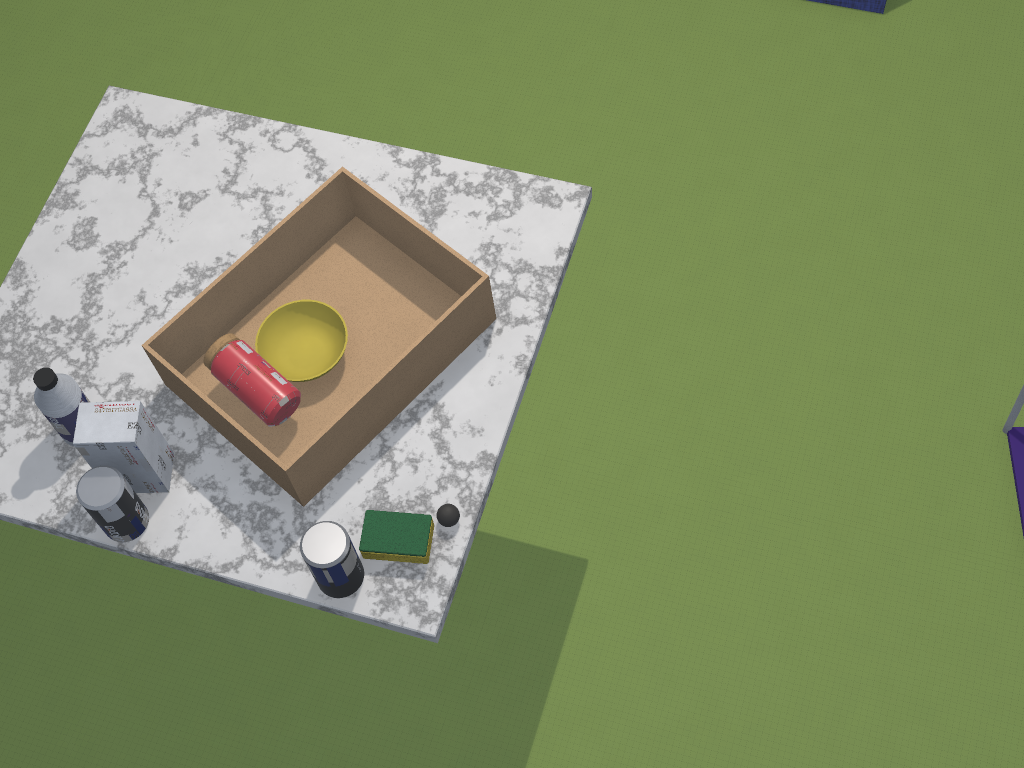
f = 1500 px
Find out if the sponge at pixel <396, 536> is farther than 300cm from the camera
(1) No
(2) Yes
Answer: (1)
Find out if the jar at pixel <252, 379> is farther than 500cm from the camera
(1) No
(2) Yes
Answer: (1)
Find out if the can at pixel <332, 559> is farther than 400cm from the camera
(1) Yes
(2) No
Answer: (2)
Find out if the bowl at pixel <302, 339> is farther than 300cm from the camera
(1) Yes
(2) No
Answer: (2)
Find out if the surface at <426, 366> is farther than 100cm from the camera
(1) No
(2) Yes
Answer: (2)
